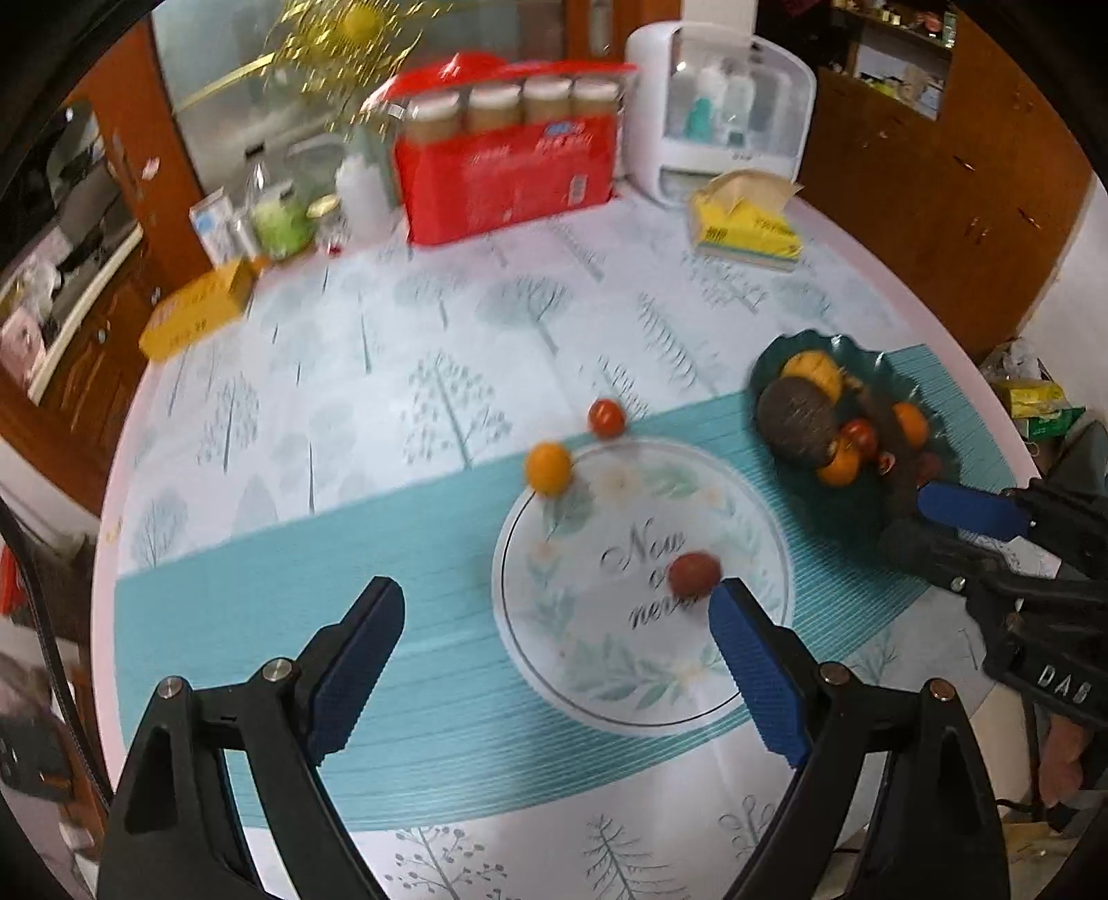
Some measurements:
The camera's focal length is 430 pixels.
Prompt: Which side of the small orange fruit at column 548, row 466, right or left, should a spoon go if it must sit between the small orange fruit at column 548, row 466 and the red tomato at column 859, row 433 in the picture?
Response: right

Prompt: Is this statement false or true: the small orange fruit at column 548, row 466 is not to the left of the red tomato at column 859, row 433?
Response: false

